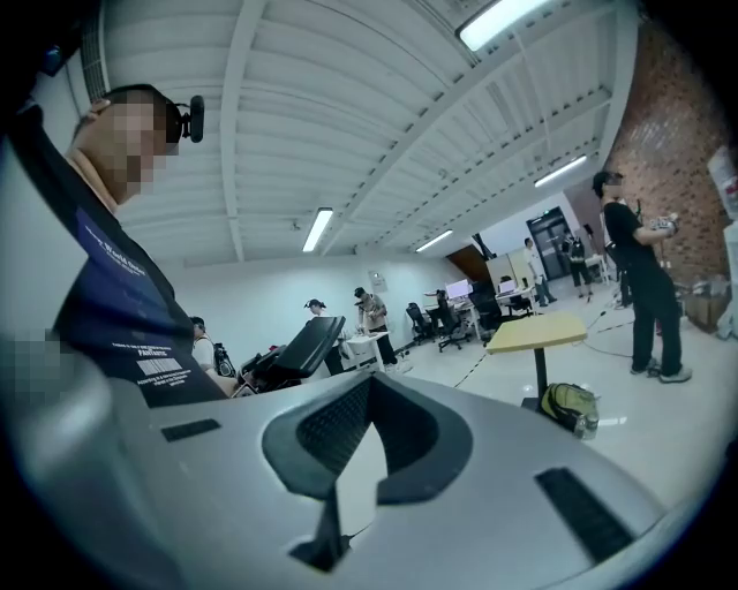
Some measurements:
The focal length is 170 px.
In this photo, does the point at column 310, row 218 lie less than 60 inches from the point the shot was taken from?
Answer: no
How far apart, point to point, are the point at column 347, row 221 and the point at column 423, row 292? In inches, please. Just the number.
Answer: 128.5
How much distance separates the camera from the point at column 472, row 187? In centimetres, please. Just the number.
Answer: 268.6
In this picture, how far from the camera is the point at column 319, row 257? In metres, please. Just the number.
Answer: 3.672
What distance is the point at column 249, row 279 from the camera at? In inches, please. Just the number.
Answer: 111.0
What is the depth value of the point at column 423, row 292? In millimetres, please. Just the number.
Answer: 5014
